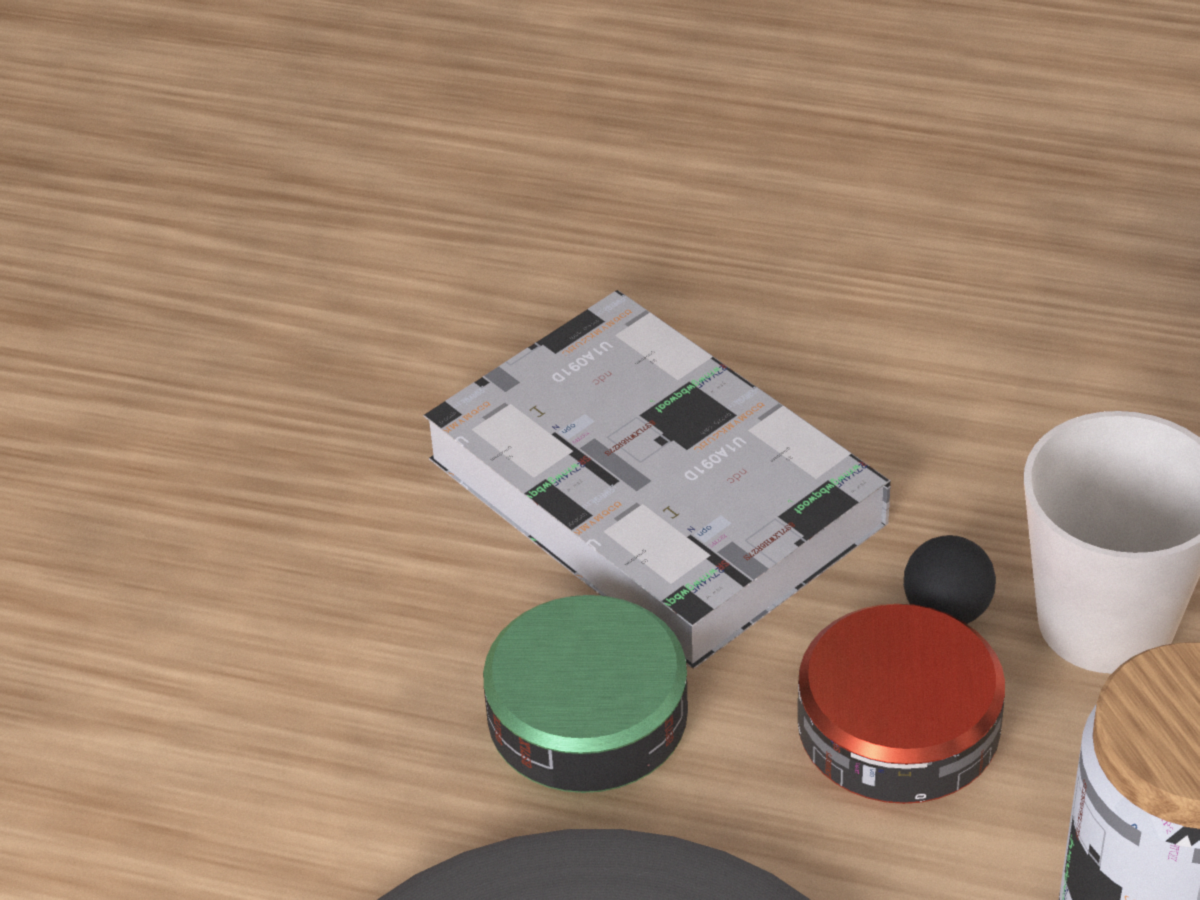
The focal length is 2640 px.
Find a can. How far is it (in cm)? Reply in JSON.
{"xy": [586, 693], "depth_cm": 108.6}
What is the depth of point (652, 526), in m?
1.16
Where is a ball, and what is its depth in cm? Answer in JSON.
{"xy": [950, 577], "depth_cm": 112.2}
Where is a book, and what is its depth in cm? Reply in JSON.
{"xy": [658, 473], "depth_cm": 118.1}
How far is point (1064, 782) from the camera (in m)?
1.09
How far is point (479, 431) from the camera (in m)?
1.20
